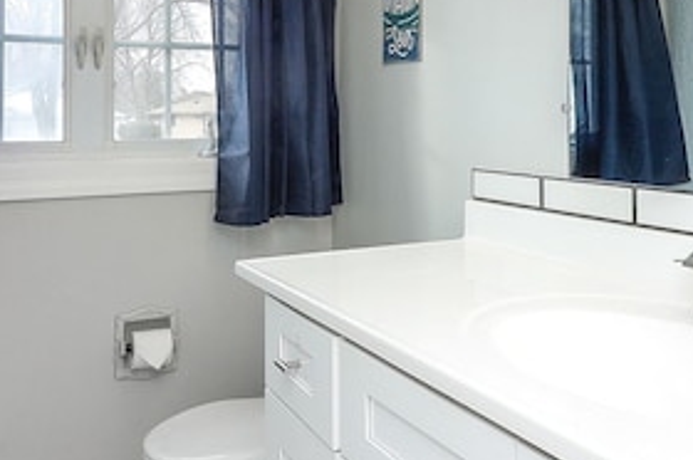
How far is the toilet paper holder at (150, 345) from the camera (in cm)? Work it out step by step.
Edge pixels: (146, 312), (146, 378)
True size ≈ 18.4 cm
Size in the image = 378 - 312 = 66 px
Focal length ≈ 710 px
Depth = focal length × true size / size in the image = 710 × 18.4 / 66 = 197.9 cm
